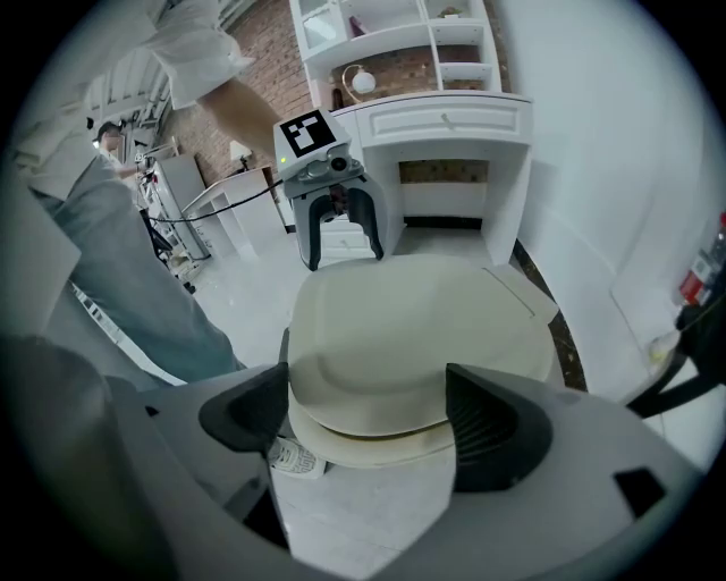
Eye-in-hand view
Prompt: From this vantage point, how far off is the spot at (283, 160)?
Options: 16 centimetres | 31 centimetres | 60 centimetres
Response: 16 centimetres

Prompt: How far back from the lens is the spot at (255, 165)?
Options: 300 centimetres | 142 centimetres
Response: 142 centimetres

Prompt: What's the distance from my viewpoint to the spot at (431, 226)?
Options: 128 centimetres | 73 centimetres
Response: 128 centimetres

